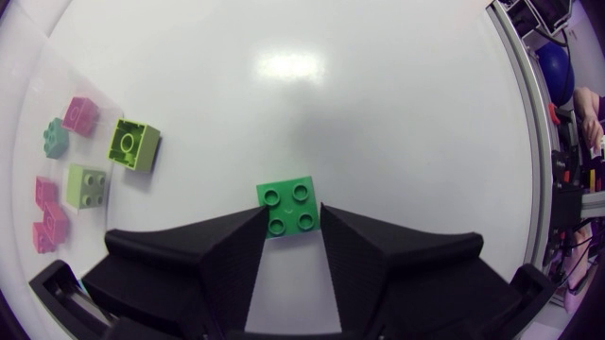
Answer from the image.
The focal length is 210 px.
Say which is nearer to the lens: the point at (122,161) or the point at (259,50). Reply in plain English.
Answer:
Measured from the camera, the closer of the point at (122,161) and the point at (259,50) is the point at (122,161).
Say which is nearer to the lens: the point at (122,225) or the point at (454,124). Reply in plain English.
Answer:
Measured from the camera, the closer of the point at (122,225) and the point at (454,124) is the point at (122,225).
How far is it from the point at (122,161) over to the point at (118,75)? No need to be exact. Reply in plain English.
Answer:
The point at (118,75) lies at a distance from the point at (122,161) of about 10 centimeters.
Find the distance between the point at (395,125) and the camera. No need to be exact. Reply in plain English.
Answer:
The point at (395,125) appears at a camera distance of 15 centimeters.
How much distance separates the camera from the point at (118,75)? No need to be exact. Reply in plain English.
Answer:
The estimated depth of the point at (118,75) from the camera is 14 centimeters.
How far does the camera sit from the point at (245,117)? No need to be exact. Reply in plain English.
Answer:
Seen from the camera, the point at (245,117) lies at a depth of 14 centimeters.
Quick check: how far is the point at (454,124) from the point at (259,50)? No need to be exact. Reply in plain English.
Answer:
The straight-line distance between the point at (454,124) and the point at (259,50) is 18 centimeters.
